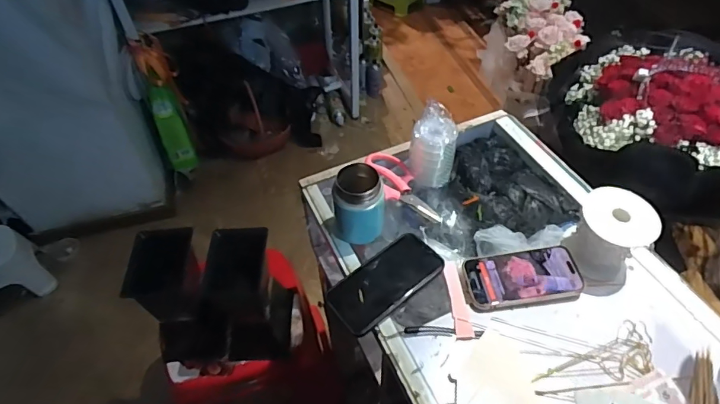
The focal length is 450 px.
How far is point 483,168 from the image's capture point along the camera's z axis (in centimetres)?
74.5

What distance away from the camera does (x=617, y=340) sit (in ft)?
1.793

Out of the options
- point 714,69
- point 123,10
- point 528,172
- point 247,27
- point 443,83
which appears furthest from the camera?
point 443,83

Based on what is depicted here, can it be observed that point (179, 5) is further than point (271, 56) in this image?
No

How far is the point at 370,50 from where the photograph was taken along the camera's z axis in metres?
2.030

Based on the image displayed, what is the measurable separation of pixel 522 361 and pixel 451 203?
0.263 meters

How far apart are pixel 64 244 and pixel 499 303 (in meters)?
1.455

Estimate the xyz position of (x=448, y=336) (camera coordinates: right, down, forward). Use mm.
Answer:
(109, 165, 557)

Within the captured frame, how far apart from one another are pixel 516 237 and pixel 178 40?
1.319 metres

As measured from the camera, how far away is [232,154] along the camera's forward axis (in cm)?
169.2

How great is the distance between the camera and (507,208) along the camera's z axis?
0.695 metres

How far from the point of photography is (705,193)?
0.837 metres

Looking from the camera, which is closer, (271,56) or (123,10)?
(123,10)

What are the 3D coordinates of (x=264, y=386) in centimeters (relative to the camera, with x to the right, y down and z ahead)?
(-18.4, 35.7, 87.3)

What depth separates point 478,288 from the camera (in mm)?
587

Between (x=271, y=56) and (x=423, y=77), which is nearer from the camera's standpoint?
(x=271, y=56)

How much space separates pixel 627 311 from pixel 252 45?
1.609m

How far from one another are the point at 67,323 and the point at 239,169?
71.8 centimetres

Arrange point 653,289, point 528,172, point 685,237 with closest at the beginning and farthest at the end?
1. point 653,289
2. point 528,172
3. point 685,237

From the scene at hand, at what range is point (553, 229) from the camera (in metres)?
0.683

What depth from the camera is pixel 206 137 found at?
5.279ft

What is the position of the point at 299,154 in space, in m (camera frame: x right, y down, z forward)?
(-0.245, -0.195, 1.842)

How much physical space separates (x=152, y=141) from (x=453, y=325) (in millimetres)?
1334
